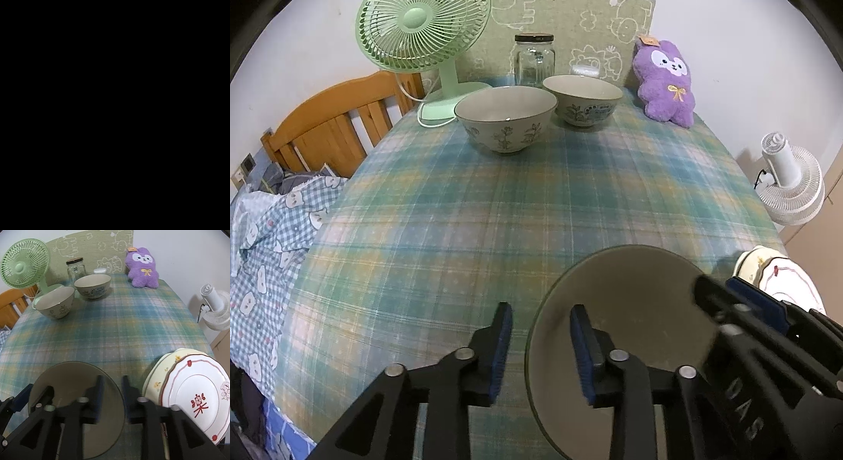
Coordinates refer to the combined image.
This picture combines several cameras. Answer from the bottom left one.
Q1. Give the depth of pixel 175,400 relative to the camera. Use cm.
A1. 13.3

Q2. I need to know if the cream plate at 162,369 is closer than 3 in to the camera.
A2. No.

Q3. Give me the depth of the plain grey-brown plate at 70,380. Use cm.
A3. 14.4

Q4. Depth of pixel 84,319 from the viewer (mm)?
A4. 288

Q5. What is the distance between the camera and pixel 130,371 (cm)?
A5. 19.9

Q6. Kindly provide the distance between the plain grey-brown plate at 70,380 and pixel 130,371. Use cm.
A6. 10.9

